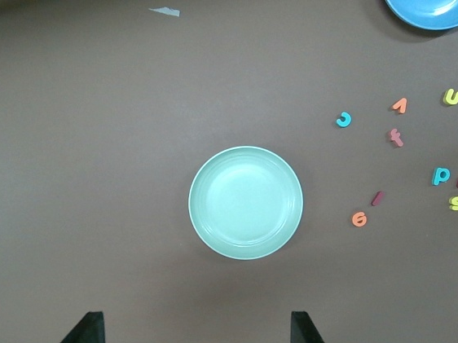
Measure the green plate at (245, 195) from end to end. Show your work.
Actual size: about 19.6 cm
Edges: (205, 243), (285, 163)
Apparent size = sqrt((285 - 205)^2 + (243 - 163)^2) = 113 px
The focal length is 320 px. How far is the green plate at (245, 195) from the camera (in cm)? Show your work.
Distance from the camera = focal length * actual size / apparent size = 320 * 19.6 / 113 = 55.5 cm
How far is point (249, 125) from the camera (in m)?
0.557
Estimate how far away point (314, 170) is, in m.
0.561
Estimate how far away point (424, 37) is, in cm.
53.5
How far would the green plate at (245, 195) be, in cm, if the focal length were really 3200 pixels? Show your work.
Distance from the camera = focal length * actual size / apparent size = 3200 * 19.6 / 113 = 555.0 cm
